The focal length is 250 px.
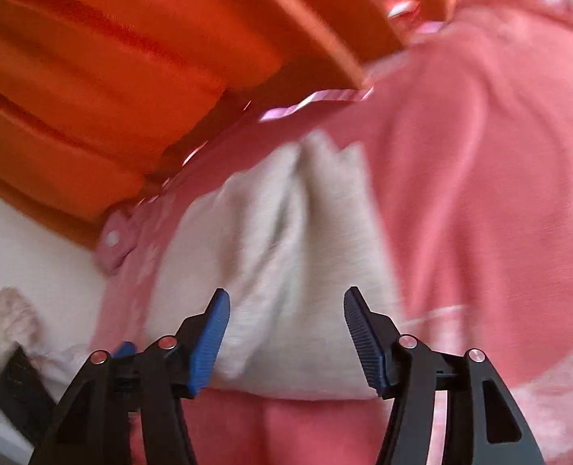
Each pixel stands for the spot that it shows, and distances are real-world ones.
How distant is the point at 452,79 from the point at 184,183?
0.574 m

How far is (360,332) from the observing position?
9.3cm

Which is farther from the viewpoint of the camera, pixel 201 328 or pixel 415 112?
pixel 415 112

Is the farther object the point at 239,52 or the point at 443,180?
the point at 239,52

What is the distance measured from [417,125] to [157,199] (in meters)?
0.681

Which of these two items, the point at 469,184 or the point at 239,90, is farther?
the point at 239,90

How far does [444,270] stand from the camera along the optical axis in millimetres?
161

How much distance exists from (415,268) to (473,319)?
0.063m

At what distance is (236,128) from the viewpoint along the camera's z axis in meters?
0.513

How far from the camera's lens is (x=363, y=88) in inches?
11.79

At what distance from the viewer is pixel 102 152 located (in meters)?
0.466

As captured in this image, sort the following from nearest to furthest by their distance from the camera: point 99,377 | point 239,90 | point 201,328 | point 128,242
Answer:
point 99,377 < point 201,328 < point 239,90 < point 128,242

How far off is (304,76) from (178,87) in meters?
0.262

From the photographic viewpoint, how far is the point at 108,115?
1.306 ft

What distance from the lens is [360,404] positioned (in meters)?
0.151

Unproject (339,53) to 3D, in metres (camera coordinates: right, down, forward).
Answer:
(0.076, -0.253, 0.279)

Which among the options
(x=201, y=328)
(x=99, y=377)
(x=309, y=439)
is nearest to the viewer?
(x=99, y=377)

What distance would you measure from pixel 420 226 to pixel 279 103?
35.6 cm

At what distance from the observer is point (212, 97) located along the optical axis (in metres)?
0.460

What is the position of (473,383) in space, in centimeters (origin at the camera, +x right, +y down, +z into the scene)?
(5.9, 4.8, 5.1)

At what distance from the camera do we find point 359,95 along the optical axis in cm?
29.8

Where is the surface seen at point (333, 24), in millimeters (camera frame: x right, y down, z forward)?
(77, -334, 290)

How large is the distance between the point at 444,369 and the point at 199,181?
0.524 m
